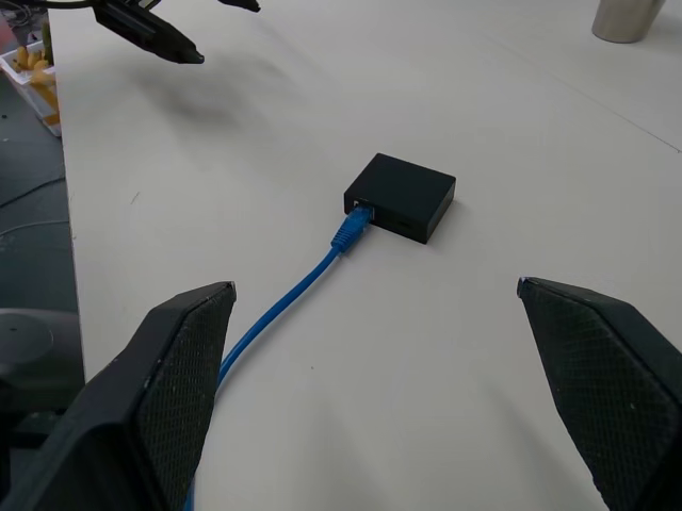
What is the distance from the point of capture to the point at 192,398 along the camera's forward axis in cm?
7.3

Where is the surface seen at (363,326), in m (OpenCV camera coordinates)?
(0.014, 0.035, 0.209)

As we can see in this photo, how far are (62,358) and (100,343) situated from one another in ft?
0.56

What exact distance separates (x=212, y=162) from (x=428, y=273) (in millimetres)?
175

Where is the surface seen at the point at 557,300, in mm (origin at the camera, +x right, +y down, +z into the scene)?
(46, 10, 87)

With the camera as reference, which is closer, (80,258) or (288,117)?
(80,258)

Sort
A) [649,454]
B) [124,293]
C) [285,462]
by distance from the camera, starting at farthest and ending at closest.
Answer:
[124,293]
[285,462]
[649,454]

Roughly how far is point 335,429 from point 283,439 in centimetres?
2.2

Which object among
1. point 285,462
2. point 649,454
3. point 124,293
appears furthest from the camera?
point 124,293

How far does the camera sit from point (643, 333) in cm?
6.8

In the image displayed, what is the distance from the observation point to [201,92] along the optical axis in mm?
360

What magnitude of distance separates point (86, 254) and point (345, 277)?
0.531 feet

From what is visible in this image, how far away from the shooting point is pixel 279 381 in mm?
192

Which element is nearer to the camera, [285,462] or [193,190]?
[285,462]

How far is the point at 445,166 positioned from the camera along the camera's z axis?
281 millimetres

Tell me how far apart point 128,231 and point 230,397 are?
13.9 cm

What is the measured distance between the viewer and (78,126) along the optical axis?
0.34 meters

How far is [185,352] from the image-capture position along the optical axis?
0.07 metres

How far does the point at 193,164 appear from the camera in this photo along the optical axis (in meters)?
0.30

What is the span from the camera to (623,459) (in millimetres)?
66

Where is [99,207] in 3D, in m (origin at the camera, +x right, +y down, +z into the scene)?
(-0.159, -0.033, 0.282)

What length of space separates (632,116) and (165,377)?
0.37m

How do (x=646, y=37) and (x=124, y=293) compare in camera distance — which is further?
(x=646, y=37)
